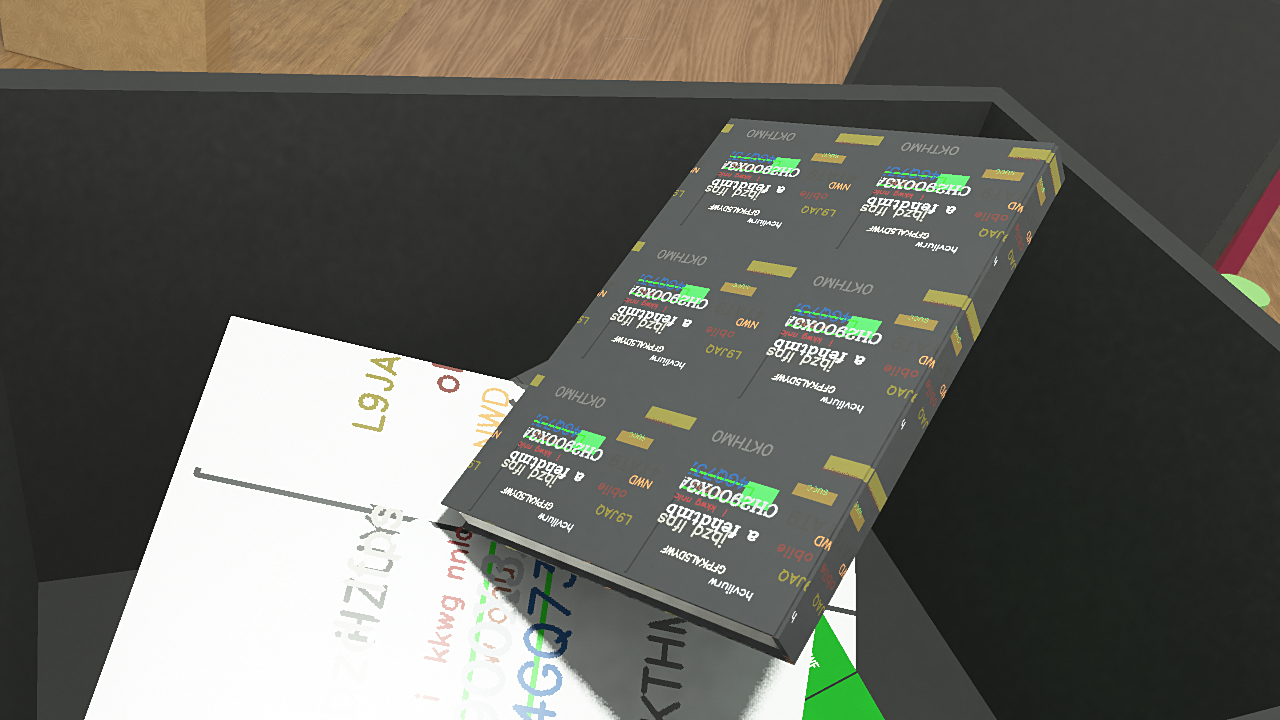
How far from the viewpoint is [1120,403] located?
43.8cm

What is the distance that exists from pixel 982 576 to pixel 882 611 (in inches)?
2.18

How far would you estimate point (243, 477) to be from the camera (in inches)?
13.86

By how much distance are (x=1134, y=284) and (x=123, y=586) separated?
40.8cm

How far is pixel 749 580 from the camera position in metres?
0.292

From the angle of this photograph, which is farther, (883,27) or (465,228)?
(883,27)

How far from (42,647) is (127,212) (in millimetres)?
181

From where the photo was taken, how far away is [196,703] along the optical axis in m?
0.316

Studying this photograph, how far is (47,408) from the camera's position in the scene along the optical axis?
1.396 ft

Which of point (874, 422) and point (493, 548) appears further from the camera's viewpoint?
point (493, 548)

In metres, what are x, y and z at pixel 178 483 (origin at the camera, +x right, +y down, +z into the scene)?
(-0.134, 0.036, 0.346)

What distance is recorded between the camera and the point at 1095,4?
0.844 meters

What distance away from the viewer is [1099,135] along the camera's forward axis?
33.50 inches

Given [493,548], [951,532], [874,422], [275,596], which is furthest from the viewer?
[951,532]

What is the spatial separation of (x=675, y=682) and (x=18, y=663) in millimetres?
216

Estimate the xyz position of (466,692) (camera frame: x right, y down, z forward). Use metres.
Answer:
(-0.049, 0.094, 0.337)

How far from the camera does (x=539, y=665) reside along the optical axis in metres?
0.347

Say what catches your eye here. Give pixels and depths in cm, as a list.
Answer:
- book (761, 371): 33.8 cm
